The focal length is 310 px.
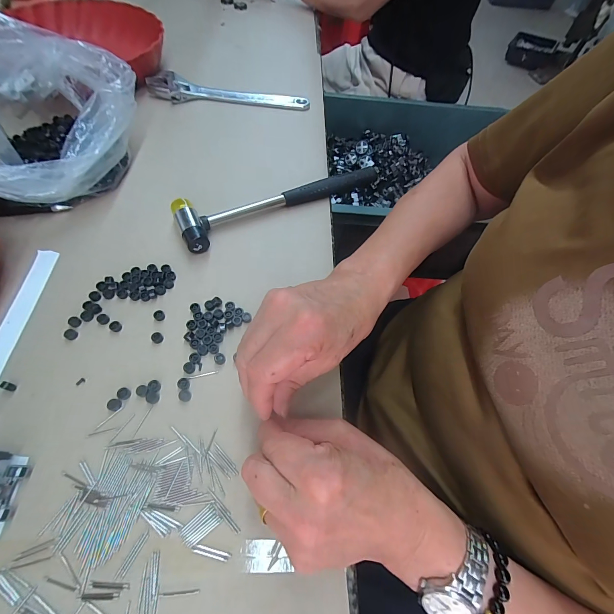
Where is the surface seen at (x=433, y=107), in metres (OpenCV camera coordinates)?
(0.270, -0.427, 0.659)

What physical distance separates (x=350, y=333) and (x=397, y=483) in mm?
97

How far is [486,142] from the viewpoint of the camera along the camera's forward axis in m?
0.28

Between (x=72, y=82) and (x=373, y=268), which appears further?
(x=72, y=82)

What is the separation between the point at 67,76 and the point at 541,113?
1.608 ft

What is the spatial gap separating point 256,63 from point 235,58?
0.163 feet

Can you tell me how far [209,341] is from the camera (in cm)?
27.0

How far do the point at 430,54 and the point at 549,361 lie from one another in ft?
3.08

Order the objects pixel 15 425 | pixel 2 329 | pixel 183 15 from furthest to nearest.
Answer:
pixel 183 15, pixel 2 329, pixel 15 425

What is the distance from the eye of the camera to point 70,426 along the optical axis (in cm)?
23.0

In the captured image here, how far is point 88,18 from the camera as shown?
501 millimetres

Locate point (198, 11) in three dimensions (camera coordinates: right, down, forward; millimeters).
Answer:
(-240, -655, 682)

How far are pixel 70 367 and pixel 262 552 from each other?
20.7cm

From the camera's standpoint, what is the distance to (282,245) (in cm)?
33.6

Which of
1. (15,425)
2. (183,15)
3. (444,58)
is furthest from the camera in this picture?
(444,58)

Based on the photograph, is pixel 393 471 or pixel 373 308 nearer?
pixel 393 471

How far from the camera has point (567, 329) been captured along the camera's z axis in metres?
0.17

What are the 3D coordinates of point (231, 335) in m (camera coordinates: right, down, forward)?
(-0.068, 0.026, 0.278)

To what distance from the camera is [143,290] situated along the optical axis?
28.8cm

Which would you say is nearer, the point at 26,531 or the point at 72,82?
the point at 26,531

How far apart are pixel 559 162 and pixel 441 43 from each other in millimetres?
834

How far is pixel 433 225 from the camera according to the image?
0.969 feet

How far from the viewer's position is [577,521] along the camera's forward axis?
161 millimetres
